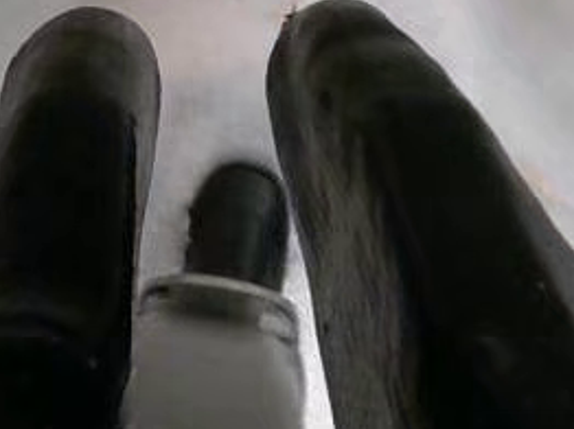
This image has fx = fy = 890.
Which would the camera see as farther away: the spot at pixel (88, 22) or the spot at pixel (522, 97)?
the spot at pixel (522, 97)
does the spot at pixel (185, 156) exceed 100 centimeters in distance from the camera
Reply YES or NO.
NO
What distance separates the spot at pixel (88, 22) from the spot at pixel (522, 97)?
56.7 centimeters
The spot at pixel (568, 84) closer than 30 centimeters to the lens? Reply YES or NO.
NO
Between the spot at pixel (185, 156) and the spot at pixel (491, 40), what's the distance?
22.8 centimeters
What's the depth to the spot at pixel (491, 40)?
62.1 centimeters
